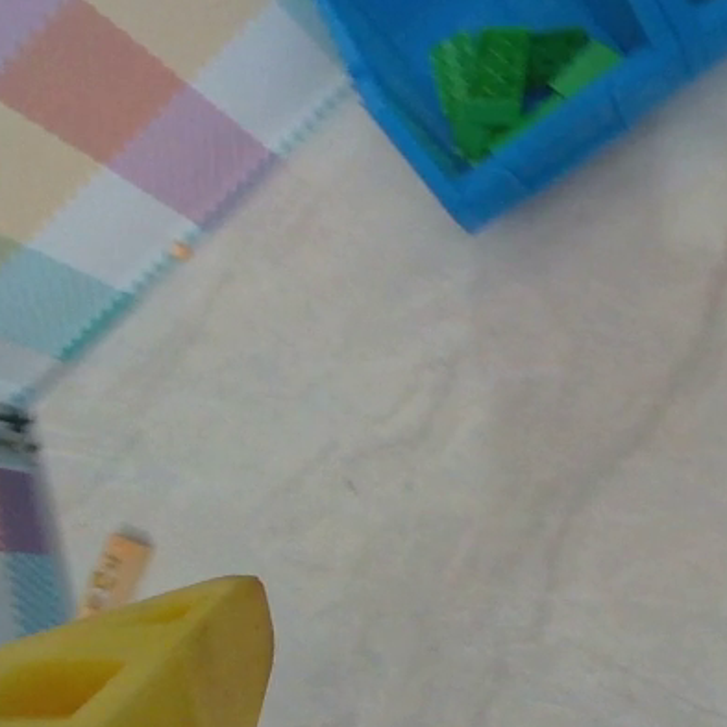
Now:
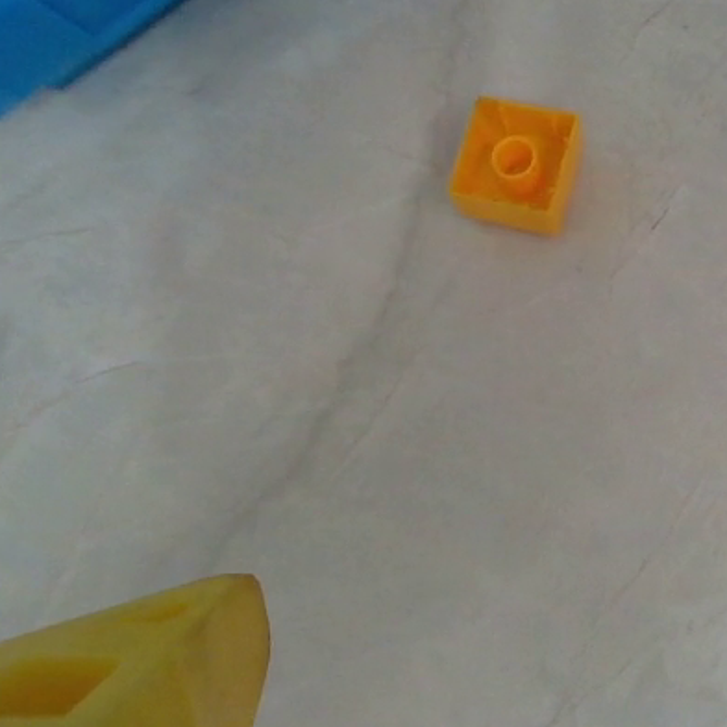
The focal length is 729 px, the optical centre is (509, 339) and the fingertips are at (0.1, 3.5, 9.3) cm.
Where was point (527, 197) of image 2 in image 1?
out of view
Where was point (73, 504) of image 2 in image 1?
[497, 455]
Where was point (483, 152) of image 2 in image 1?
out of view
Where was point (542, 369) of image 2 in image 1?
out of view
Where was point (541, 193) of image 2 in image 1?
out of view
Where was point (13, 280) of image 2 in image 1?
[466, 326]
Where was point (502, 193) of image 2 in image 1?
out of view
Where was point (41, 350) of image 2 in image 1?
[481, 367]
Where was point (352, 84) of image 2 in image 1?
[678, 212]
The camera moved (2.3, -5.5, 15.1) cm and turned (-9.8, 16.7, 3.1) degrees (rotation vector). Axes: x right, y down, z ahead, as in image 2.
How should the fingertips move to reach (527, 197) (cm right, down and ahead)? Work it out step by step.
Same point in image 1: out of view, so can't triangulate
Estimated depth ≈ 21.6 cm
Right of the camera = (x - centre x) × depth / focal length = (527 - 509) × 21.6 / 729 = 0.5 cm
Down from the camera = (y - centre y) × depth / focal length = (197 - 339) × 21.6 / 729 = -4.2 cm
From the fingertips = (right, down, depth) - fingertips = (0.5, -4.2, 21.6) - (0.1, 3.5, 9.3) = (0.4, -7.7, 12.3) cm
Between the fingers? no
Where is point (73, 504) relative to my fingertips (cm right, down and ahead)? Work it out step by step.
Same point in image 1: (497, 455)
Lens distortion: small
Without the rotation = (497, 455) rotated by (9.8, -16.7, -3.1) degrees = (282, 337)
Disparity in x = 282 - 73 = 209 px
Pixels from centre = 282 - 509 = -227 px
Depth = (focal length × move right - pixels from centre × move ahead) / disparity = (729 × 2.3 - (-227) × 15.1) / 209 = (1676.7 - (-3427.7)) / 209 = 5104.4 / 209 = 24.4 cm
Right of the camera ≈ -14.8 cm
Down from the camera ≈ 5.6 cm
From the fingertips = (right, down, depth) - fingertips = (-14.8, 5.6, 24.4) - (0.1, 3.5, 9.3) = (-14.9, 2.1, 15.1) cm
Between the fingers? no
